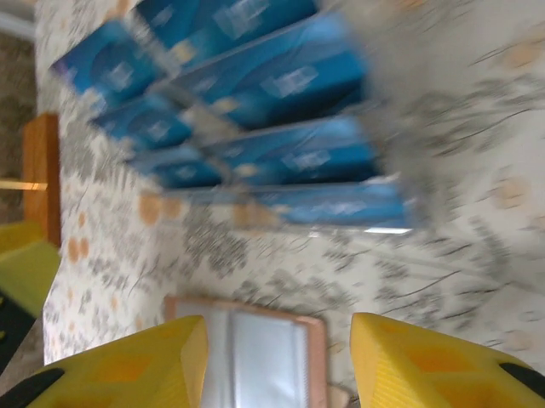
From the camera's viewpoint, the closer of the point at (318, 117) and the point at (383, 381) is the point at (383, 381).
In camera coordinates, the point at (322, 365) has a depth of 21.2 centimetres.
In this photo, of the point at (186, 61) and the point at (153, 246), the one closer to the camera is the point at (186, 61).
